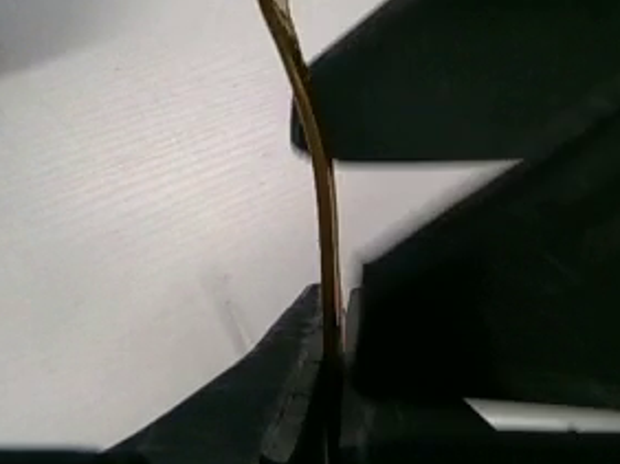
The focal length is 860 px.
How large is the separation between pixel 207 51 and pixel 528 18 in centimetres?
26.5

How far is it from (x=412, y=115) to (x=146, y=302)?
9.44 inches

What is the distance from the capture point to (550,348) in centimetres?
7.6

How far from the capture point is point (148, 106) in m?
0.35

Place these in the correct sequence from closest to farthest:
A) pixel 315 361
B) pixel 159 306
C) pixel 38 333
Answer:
pixel 315 361 → pixel 38 333 → pixel 159 306

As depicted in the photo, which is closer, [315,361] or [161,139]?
[315,361]

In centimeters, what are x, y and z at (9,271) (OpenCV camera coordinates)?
(-10.9, 1.4, 32.3)

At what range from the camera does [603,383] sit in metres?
0.08

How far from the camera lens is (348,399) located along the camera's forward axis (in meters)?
0.09

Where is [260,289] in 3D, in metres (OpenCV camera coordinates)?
(-0.021, 0.024, 0.372)

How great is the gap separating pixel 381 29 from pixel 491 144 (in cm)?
2.5

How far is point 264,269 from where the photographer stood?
374 millimetres

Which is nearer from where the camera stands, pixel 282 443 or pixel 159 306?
pixel 282 443

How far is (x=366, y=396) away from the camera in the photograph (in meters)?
0.09

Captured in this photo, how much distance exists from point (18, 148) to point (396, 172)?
0.566 ft

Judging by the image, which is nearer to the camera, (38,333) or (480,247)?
(480,247)

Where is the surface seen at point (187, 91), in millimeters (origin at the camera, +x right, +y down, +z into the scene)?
(-51, -59, 364)

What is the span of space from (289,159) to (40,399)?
143 millimetres

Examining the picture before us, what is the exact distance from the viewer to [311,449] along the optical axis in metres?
0.08

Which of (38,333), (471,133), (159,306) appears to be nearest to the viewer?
(471,133)

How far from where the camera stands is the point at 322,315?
126mm

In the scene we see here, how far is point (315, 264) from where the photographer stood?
0.39m

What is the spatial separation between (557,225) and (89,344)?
28.9 cm
